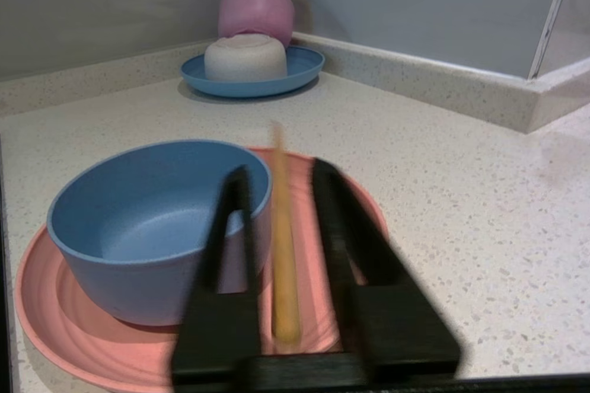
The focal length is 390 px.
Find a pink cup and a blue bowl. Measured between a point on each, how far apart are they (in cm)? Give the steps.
Pink cup: at (256, 12), depth ~ 51.1 cm
Blue bowl: at (129, 218), depth ~ 24.3 cm
Difference across the image ~ 26.9 cm
Depth difference = 51.1 - 24.3 = 26.8 cm
Distance = sqrt(difference across the image**2 + depth difference**2) = sqrt(26.9**2 + 26.8**2) = 38.0 cm
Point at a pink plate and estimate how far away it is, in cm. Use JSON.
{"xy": [114, 352], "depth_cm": 17.7}
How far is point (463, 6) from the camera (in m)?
0.375
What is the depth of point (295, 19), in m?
0.608
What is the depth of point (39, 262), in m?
0.208
